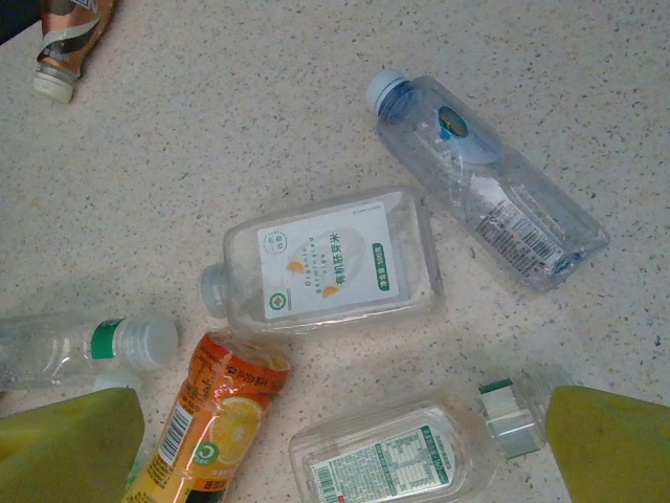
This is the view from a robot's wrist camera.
Please tell me how long the white label at (329, 261) is. (in centimeters) Leave out the unit.
Answer: 8.5
Whats the length of the white-capped bottle at (538, 233)
(in centimeters) Leave out the unit.
Answer: 17.9
Which sits closer to the camera, the brown bottle at (73, 23) or the green-and-white printed label at (412, 461), in this frame?
Answer: green-and-white printed label
Quick check: the white label at (329, 261) wider than 2.4 centimetres? Yes or no?
Answer: yes
Grasp planning: width of the white-capped bottle at (538, 233)? (in centimeters) Leave out the unit.
Answer: 5.0
